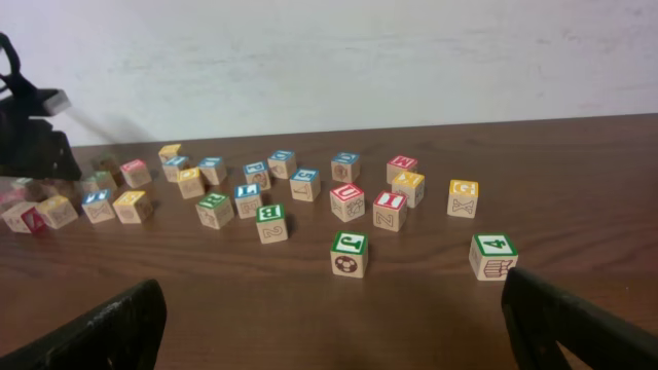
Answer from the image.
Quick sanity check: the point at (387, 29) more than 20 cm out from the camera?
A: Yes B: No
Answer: A
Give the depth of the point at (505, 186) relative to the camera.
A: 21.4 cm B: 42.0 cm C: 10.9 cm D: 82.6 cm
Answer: B
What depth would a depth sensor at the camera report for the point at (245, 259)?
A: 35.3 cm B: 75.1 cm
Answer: A
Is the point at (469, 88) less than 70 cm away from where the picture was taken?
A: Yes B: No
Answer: A
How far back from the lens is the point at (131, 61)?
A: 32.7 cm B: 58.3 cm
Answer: B
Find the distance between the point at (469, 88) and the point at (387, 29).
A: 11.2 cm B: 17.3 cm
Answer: B
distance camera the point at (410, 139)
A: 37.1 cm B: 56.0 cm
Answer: B
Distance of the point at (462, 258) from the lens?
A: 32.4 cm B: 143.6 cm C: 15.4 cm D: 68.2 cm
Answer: A
